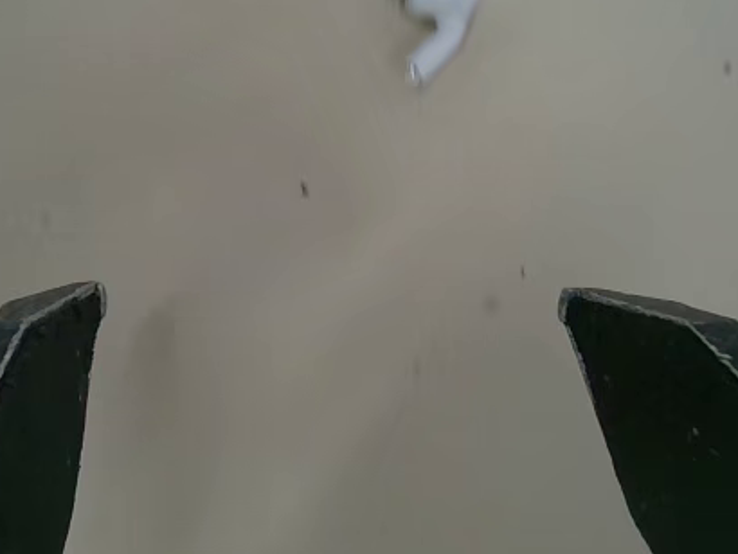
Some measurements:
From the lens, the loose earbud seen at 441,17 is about 0.151 metres away.
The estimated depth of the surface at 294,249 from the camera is 0.132 metres.
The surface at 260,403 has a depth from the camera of 0.122 metres.
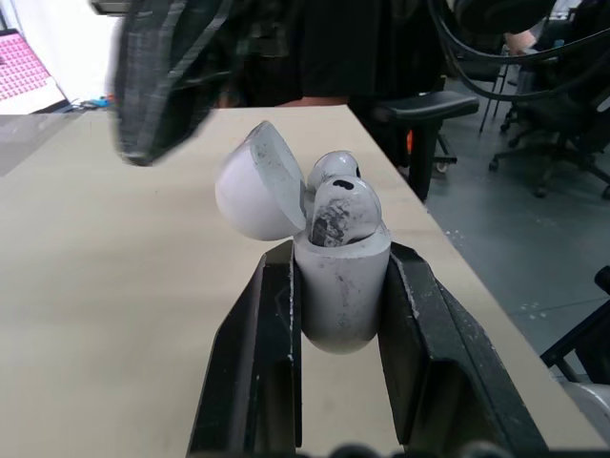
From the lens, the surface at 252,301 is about 0.070 metres away.
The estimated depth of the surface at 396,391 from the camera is 0.071 metres.
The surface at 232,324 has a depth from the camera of 0.066 metres.
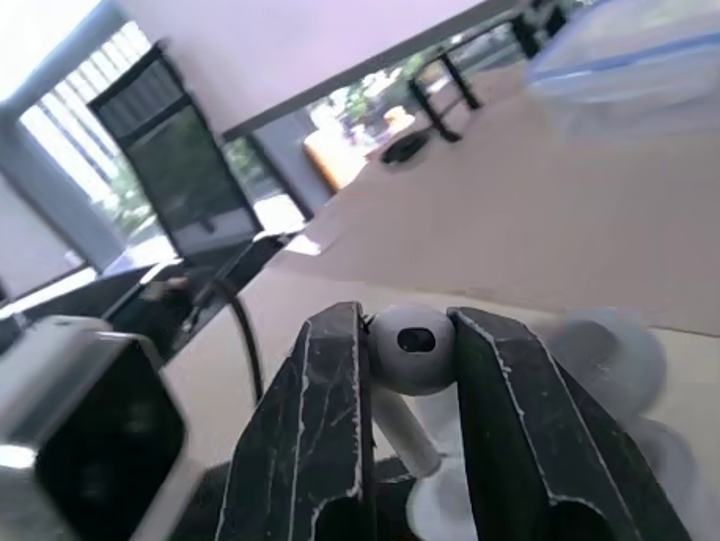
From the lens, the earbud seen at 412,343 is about 0.093 metres away.
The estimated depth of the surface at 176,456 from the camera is 0.151 metres.
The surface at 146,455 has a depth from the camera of 0.144 metres.
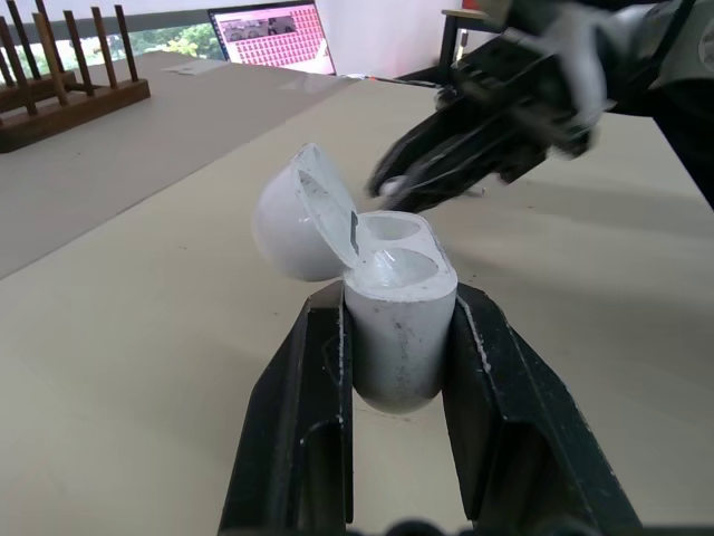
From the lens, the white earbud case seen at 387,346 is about 0.075 metres away.
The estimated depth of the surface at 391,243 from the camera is 0.088 metres.
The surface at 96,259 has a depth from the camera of 0.234 metres.
